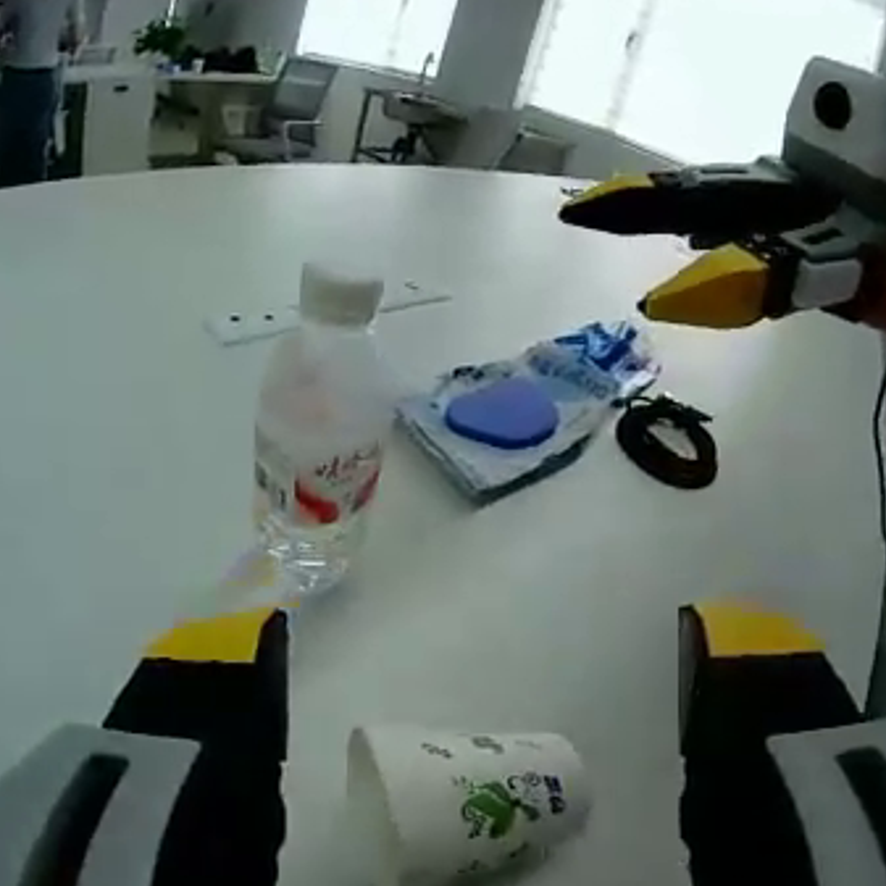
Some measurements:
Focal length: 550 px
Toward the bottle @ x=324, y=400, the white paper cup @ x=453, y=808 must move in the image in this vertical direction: up.
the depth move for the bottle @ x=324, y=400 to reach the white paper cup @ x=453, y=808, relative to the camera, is closer
